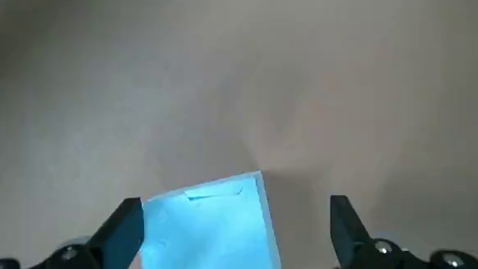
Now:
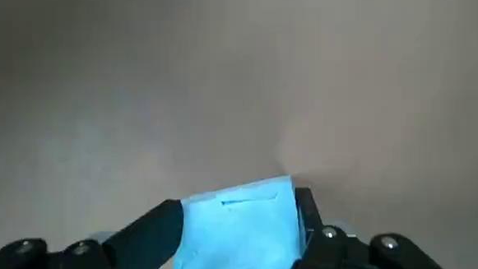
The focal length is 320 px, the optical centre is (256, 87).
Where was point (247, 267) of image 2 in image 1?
[219, 254]
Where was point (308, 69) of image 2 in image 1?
[283, 71]
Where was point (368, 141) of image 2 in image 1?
[339, 138]
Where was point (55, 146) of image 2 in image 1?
[46, 148]
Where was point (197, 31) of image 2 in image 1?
[178, 36]
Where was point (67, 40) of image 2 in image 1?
[56, 47]
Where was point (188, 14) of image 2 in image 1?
[170, 20]
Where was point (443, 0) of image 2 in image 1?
[410, 3]
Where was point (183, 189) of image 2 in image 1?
[166, 185]
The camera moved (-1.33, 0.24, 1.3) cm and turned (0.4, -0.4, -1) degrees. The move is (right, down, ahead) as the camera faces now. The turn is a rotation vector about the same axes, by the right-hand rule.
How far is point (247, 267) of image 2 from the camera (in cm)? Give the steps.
Same point in image 1: (219, 254)
Lens distortion: small
Without the rotation = (219, 254) rotated by (-0.4, 0.4, 1) degrees = (218, 256)
Shift in x = 218 - 247 = -29 px
Pixels from centre = 218 - 256 = -38 px
Depth = (focal length * move right - pixels from centre * move ahead) / shift = (320 * (-1.33) - (-38) * 1.3) / (-29) = (-425.6 - (-49.4)) / (-29) = -376.2 / (-29) = 13.0 cm
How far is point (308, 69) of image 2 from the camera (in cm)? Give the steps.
Same point in image 1: (283, 71)
Lens distortion: small
Without the rotation = (283, 71) rotated by (-0.4, 0.4, 1) degrees = (285, 74)
Shift in x = 285 - 308 = -23 px
Pixels from centre = 285 - 256 = 29 px
Depth = (focal length * move right - pixels from centre * move ahead) / shift = (320 * (-1.33) - 29 * 1.3) / (-23) = (-425.6 - 37.7) / (-23) = -463.3 / (-23) = 20.1 cm
